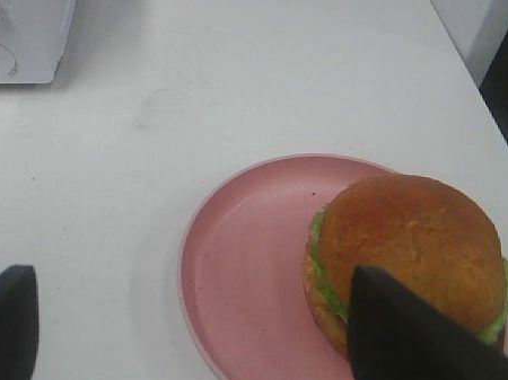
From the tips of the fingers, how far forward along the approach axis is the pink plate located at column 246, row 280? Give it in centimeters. 23.2 centimeters
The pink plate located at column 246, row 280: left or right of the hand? right
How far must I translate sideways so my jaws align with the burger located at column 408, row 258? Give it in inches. right: 4.4 inches
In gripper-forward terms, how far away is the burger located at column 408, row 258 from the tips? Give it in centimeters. 15.1 centimeters
